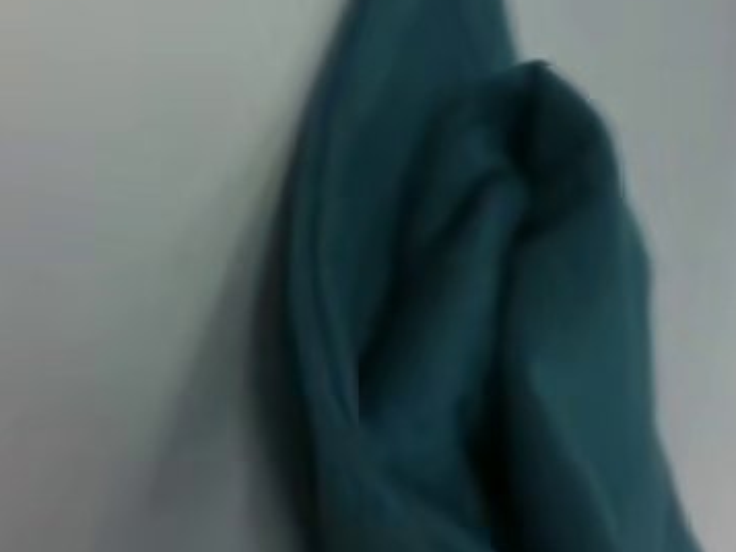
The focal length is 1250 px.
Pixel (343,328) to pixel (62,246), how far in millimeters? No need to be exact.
68
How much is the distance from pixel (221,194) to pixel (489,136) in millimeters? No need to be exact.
83
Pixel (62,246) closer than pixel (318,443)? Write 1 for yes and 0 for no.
1
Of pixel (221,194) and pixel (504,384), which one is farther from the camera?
pixel (504,384)
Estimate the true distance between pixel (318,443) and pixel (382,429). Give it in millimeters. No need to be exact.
17
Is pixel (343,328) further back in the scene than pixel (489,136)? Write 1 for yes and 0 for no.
0
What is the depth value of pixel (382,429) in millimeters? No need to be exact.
217
